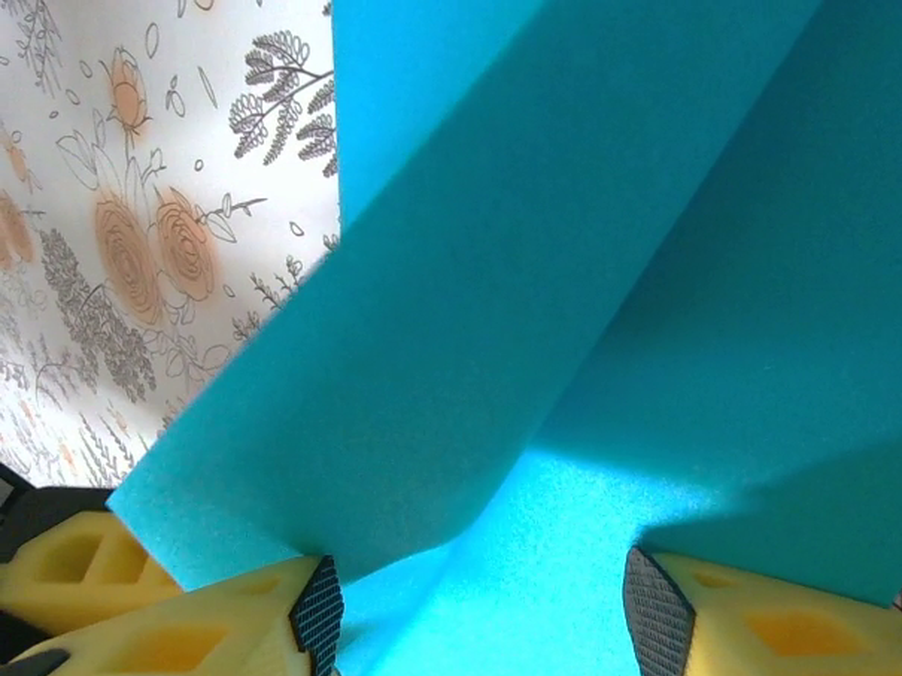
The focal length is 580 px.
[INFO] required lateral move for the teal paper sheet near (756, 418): Right
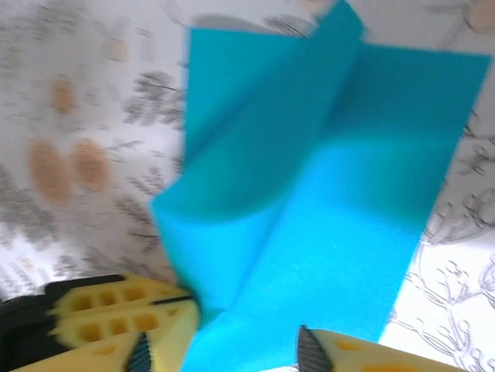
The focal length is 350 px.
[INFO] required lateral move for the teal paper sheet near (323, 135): Right
